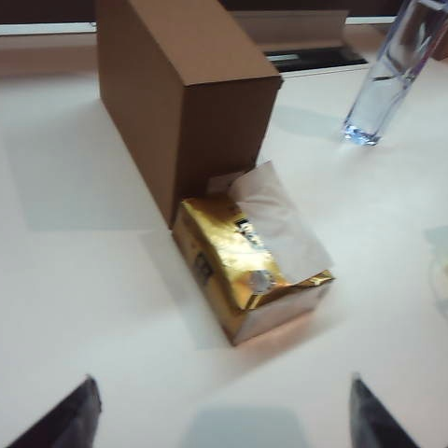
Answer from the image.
The sideways and vertical offset from the gripper's axis to the brown cardboard box @ 189,88 is 5 cm to the left and 1 cm up.
From the fingertips, the distance to the tissue pack @ 247,289 comes to 26 cm.
The remaining forward travel before the fingers are even with the brown cardboard box @ 189,88 is 27 cm.
